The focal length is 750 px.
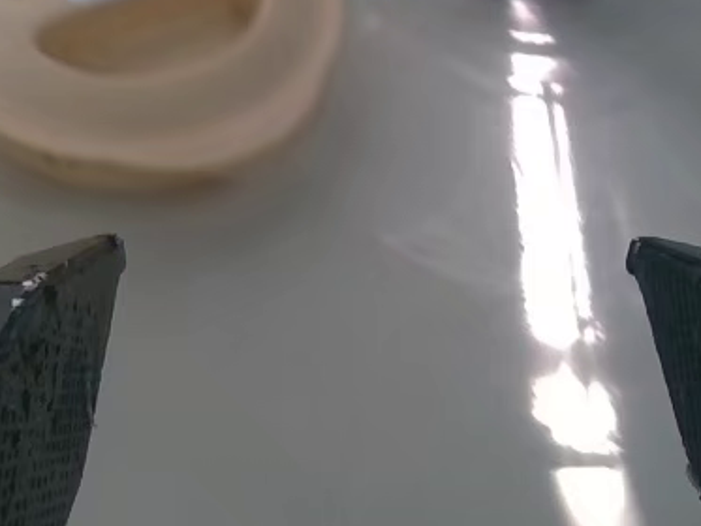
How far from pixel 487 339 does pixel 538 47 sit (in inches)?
4.67

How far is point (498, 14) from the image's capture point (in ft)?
0.900

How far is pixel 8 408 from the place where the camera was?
0.065m

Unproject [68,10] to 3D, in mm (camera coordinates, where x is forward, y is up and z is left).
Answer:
(204, 73, 82)

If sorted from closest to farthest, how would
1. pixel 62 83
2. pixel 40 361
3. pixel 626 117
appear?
pixel 40 361, pixel 62 83, pixel 626 117

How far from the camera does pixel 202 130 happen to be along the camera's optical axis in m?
0.200

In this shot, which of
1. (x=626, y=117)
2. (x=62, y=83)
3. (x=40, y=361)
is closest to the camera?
(x=40, y=361)

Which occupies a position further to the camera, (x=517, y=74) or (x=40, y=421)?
(x=517, y=74)

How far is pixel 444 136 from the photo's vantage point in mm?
243

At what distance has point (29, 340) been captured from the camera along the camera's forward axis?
0.227ft

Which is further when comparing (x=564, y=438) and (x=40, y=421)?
(x=564, y=438)

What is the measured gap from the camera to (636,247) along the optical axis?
0.103m

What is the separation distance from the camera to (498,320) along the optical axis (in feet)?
0.707

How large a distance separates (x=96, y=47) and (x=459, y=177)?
11.8cm

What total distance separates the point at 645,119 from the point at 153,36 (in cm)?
16.9

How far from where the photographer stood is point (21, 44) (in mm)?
199

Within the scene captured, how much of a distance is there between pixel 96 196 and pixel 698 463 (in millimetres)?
173

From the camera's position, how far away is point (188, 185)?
21.9 centimetres

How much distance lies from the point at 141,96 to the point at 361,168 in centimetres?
7.1

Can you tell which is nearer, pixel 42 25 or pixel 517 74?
pixel 42 25

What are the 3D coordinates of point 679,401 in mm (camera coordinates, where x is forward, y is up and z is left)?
(95, -17, -40)

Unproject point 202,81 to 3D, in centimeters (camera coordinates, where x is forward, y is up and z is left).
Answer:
(20.4, 5.1, 4.2)

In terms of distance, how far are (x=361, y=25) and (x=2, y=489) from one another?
22.6cm
